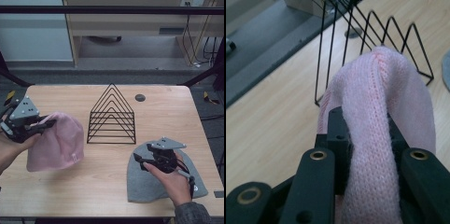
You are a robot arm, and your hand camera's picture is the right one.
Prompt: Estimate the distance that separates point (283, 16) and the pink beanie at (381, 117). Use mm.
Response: 2068

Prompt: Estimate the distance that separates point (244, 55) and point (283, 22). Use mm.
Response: 468

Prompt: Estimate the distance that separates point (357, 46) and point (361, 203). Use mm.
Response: 482

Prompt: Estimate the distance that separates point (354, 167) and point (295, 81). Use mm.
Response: 430

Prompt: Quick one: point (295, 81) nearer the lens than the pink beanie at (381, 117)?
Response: no

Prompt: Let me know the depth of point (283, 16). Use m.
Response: 1.871

